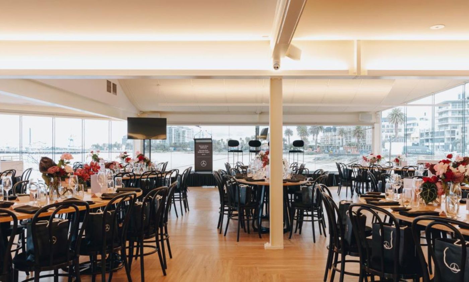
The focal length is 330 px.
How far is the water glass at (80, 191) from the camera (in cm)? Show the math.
Endpoints: (81, 184), (78, 199)
Actual size ≈ 18.0 cm
Size in the image = √((81 - 78)² + (199 - 184)²) = 15 px
Depth = focal length · actual size / size in the image = 330 · 18.0 / 15 = 396.0 cm
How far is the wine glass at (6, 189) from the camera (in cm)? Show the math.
Endpoints: (6, 176), (6, 200)
Actual size ≈ 26.9 cm
Size in the image = 200 - 176 = 24 px
Depth = focal length · actual size / size in the image = 330 · 26.9 / 24 = 369.9 cm
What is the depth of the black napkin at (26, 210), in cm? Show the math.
Endpoints: (14, 207), (37, 211)
Actual size ≈ 21.0 cm
Size in the image = √((37 - 14)² + (211 - 207)²) = 23 px
Depth = focal length · actual size / size in the image = 330 · 21.0 / 23 = 301.3 cm
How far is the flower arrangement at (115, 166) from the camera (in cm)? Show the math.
Endpoints: (104, 166), (123, 166)
Actual size ≈ 37.7 cm
Size in the image = 123 - 104 = 19 px
Depth = focal length · actual size / size in the image = 330 · 37.7 / 19 = 654.8 cm
